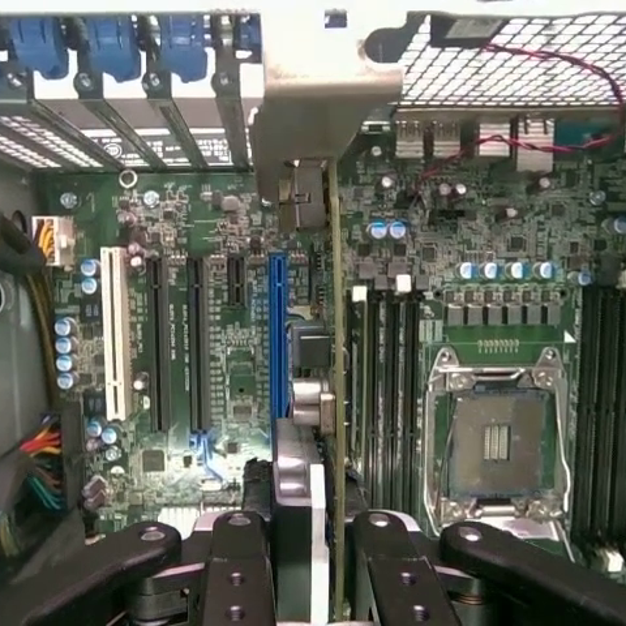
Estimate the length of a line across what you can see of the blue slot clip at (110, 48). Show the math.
True size ≈ 1.4 cm
Edge pixels: (87, 52), (137, 45)
Size in pixels = √((137 - 87)² + (52 - 45)²) = 50 px
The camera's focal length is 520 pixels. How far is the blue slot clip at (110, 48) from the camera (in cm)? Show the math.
Distance from the camera = focal length · true size / size in pixels = 520 · 1.4 / 50 = 14.6 cm
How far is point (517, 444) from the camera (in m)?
0.27
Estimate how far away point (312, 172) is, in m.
0.12
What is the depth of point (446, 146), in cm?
24.3
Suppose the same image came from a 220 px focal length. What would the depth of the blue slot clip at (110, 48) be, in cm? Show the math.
Distance from the camera = focal length · true size / size in pixels = 220 · 1.4 / 50 = 6.2 cm
